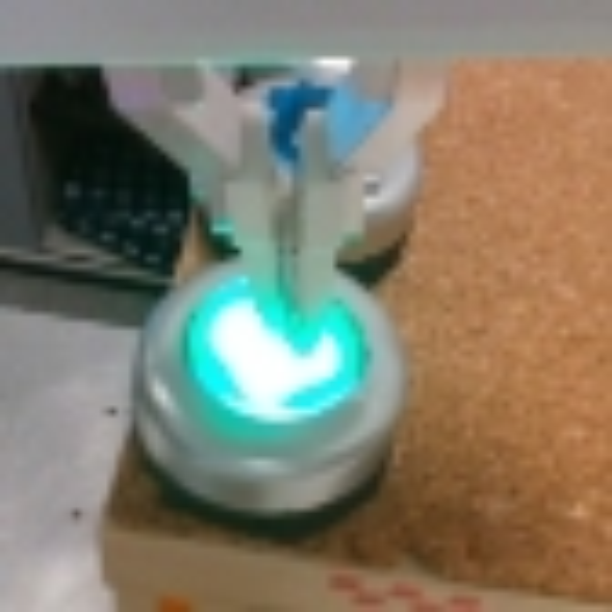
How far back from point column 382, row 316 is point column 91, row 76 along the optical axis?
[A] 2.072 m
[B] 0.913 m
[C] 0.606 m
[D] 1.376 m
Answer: D
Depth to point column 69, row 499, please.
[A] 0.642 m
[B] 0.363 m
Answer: A
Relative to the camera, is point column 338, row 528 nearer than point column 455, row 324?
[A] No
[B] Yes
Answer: B
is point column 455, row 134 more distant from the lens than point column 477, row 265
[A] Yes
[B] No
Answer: A
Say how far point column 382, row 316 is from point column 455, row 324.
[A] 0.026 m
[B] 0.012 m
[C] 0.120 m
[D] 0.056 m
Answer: D
